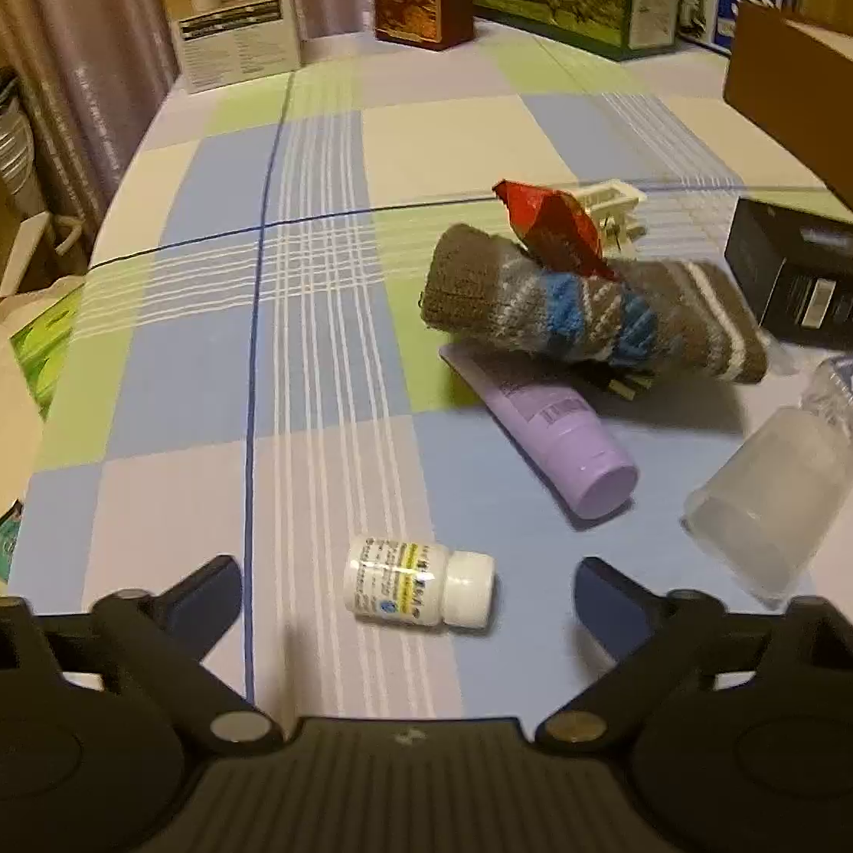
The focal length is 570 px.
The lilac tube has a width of 3 cm.
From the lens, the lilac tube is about 21 cm away.
